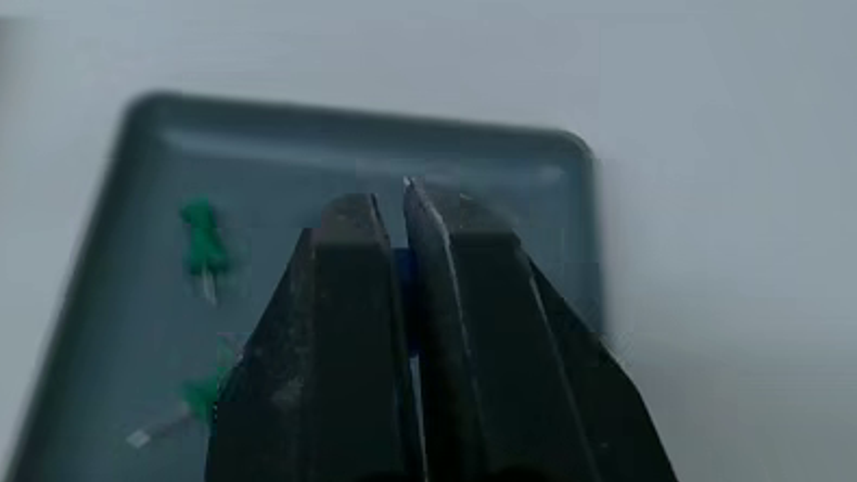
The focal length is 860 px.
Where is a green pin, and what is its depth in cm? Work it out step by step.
Position in the image: (207, 259)
Edges: (200, 199), (213, 305)
Span in pixels = √((213 - 200)² + (305 - 199)²) = 107 px
Real span ≈ 2.2 cm
Depth = focal length · real span / span in pixels = 860 · 2.2 / 107 = 17.7 cm
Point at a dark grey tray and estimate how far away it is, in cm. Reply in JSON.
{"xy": [250, 155], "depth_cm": 18.9}
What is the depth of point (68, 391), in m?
0.153
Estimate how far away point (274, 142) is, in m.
0.190
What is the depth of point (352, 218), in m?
0.082
